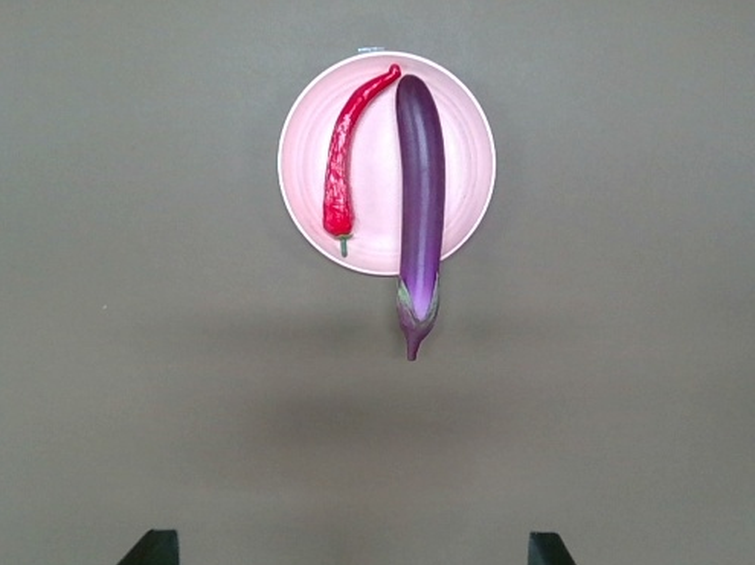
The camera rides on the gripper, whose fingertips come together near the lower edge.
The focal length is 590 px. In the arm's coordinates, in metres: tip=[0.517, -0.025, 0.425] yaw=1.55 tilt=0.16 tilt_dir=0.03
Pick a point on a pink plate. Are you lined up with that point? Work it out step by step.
Pink plate: at (465, 163)
Going straight down, the gripper lands at: (378, 275)
Error right in the image ≈ 0.083 m
Error up in the image ≈ 0.106 m
Image right, in the arm's axes = (cos(yaw), sin(yaw)) = (cos(1.55), sin(1.55)) = (0.021, 1.000)
Image up, in the arm's axes = (-sin(yaw), cos(yaw)) = (-1.000, 0.021)
Move = error right × image right + error up × image up = 0.083 × (0.021, 1.000) + 0.106 × (-1.000, 0.021) = (-0.104, 0.085) m
Goal = tip + move = (0.517, -0.025) + (-0.104, 0.085) = (0.413, 0.060) m
Length of the move = √((-0.104)² + 0.085²) = 0.134 m
Lined up (within 0.02 m)? 0.134 ≥ 0.02, so no
